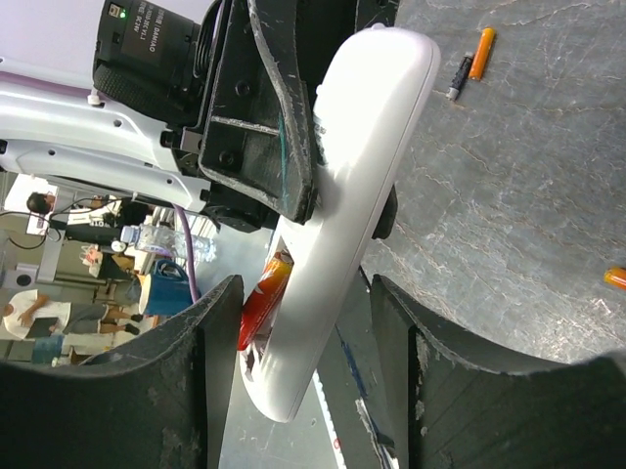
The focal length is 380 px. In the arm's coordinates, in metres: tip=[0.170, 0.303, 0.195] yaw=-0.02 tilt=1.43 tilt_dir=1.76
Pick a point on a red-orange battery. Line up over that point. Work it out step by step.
Red-orange battery: pixel (265, 298)
Spot straight below the gripper: (305, 281)
Offset right in the image ≈ -0.005 m
Offset up in the image ≈ -0.008 m
Image right, in the arm's axes = (cos(yaw), sin(yaw)) = (cos(-0.02), sin(-0.02)) = (1.000, -0.020)
Image up, in the arm's axes = (-sin(yaw), cos(yaw)) = (0.020, 1.000)
Move = offset right × image right + offset up × image up = -0.005 × (1.000, -0.020) + (-0.008) × (0.020, 1.000) = (-0.005, -0.008) m
Target = tip + move = (0.170, 0.303) + (-0.005, -0.008) = (0.165, 0.295) m
Length of the move = √((-0.005)² + (-0.008)²) = 0.009 m
Lined up already (within 0.02 m)? 0.009 < 0.02, so yes
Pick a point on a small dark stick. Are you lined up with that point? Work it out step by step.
Small dark stick: pixel (459, 79)
Spot straight below the gripper: (305, 281)
Offset right in the image ≈ -0.010 m (measured parallel to the ground, though from here the point appears right of the landing spot)
Offset up in the image ≈ 0.226 m
Image right, in the arm's axes = (cos(yaw), sin(yaw)) = (cos(-0.02), sin(-0.02)) = (1.000, -0.020)
Image up, in the arm's axes = (-sin(yaw), cos(yaw)) = (0.020, 1.000)
Move = offset right × image right + offset up × image up = -0.010 × (1.000, -0.020) + 0.226 × (0.020, 1.000) = (-0.005, 0.226) m
Target = tip + move = (0.170, 0.303) + (-0.005, 0.226) = (0.165, 0.529) m
Length of the move = √((-0.005)² + 0.226²) = 0.226 m
Lined up (within 0.02 m)? 0.226 ≥ 0.02, so no
